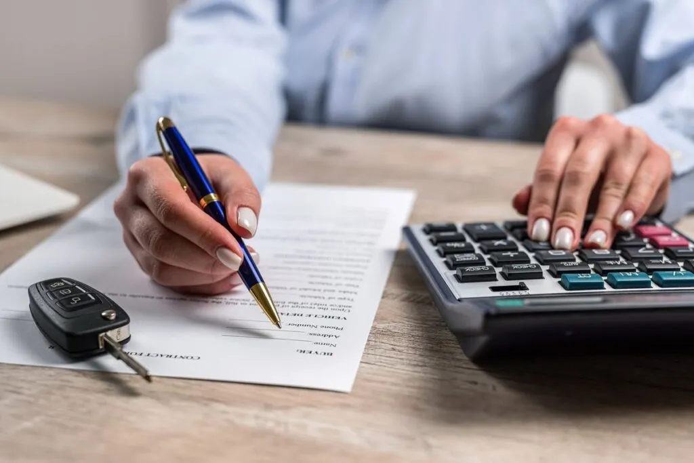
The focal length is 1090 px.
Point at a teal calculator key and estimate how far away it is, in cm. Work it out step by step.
Pixel: (581, 281)
Opposite edges: (560, 281), (604, 282)
Apparent size = sqrt((604 - 560)^2 + (282 - 281)^2) = 44 px
Real size: about 2.2 cm
Depth = focal length * real size / apparent size = 1090 * 2.2 / 44 = 54.5 cm
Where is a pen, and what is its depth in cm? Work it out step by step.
Pixel: (210, 207)
Opposite edges: (158, 119), (281, 325)
Apparent size = sqrt((281 - 158)^2 + (325 - 119)^2) = 240 px
Real size: about 13.3 cm
Depth = focal length * real size / apparent size = 1090 * 13.3 / 240 = 60.4 cm
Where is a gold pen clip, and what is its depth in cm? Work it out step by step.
Pixel: (167, 153)
Opposite edges: (159, 118), (184, 190)
Apparent size = sqrt((184 - 159)^2 + (190 - 118)^2) = 76 px
Real size: about 4.3 cm
Depth = focal length * real size / apparent size = 1090 * 4.3 / 76 = 61.7 cm
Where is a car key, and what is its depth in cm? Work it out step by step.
Pixel: (81, 320)
Opposite edges: (30, 287), (150, 377)
Apparent size = sqrt((150 - 30)^2 + (377 - 287)^2) = 150 px
Real size: about 7.3 cm
Depth = focal length * real size / apparent size = 1090 * 7.3 / 150 = 53.0 cm
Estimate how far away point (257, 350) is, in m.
0.537
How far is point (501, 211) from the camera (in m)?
0.758
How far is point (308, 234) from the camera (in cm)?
69.6
